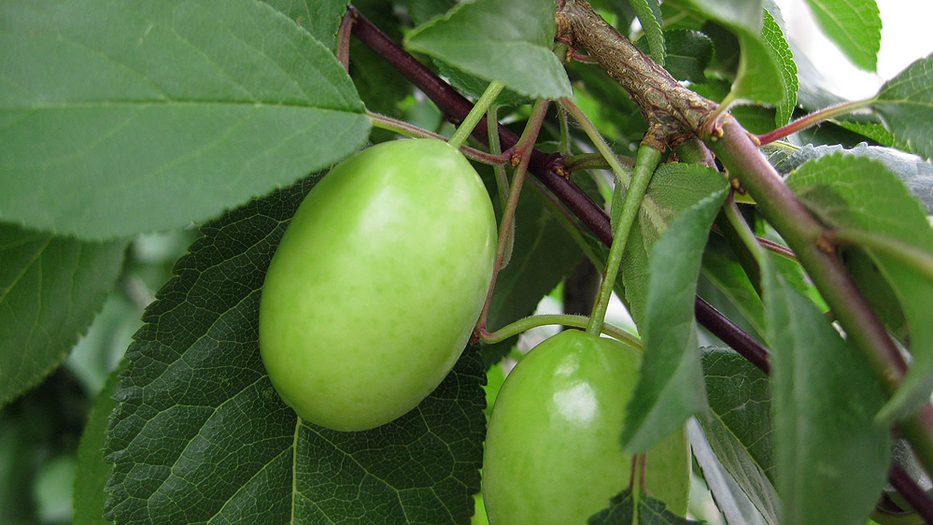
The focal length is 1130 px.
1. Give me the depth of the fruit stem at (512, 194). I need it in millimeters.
Around 141 mm.
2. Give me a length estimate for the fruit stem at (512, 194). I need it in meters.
close to 0.030 m
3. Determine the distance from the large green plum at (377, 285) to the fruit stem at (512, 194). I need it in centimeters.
2.6 cm or so.
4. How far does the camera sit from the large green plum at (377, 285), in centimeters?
The depth is 12.4 cm.
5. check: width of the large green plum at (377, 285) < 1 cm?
No
